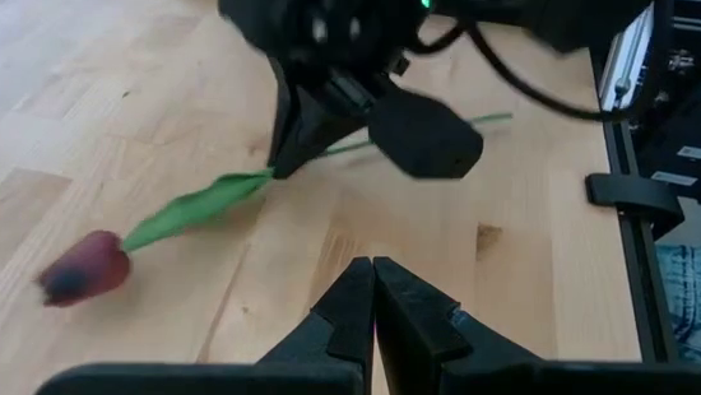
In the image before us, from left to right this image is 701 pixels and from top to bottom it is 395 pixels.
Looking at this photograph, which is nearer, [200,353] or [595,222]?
[200,353]

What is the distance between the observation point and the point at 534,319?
0.780 ft

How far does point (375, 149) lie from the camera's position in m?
0.31

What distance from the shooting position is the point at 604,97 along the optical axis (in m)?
0.35

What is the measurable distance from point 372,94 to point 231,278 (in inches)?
5.31

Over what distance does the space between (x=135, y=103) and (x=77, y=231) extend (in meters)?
0.13

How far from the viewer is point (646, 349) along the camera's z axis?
0.23 m

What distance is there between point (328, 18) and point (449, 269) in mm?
159

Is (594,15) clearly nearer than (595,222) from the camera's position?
Yes

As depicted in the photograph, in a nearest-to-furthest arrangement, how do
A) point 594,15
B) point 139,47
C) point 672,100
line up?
point 594,15, point 139,47, point 672,100

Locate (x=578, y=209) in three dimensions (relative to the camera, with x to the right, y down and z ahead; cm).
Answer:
(15.5, 0.8, 28.7)

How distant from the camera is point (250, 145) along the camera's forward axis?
311mm

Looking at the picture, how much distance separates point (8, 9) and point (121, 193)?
1.010ft

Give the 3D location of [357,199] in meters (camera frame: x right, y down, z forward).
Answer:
(0.004, 0.001, 0.285)

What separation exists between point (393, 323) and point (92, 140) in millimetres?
316

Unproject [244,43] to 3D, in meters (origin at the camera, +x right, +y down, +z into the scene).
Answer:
(-0.101, -0.146, 0.391)

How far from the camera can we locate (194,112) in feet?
1.09

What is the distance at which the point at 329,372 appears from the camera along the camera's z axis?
0.04 metres

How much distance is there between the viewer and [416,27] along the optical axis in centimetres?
21.5

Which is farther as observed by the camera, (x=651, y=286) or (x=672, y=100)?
(x=672, y=100)

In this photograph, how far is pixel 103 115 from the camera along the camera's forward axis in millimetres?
326

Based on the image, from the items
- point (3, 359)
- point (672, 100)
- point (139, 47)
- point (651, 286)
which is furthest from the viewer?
point (672, 100)

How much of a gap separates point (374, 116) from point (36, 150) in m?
0.27
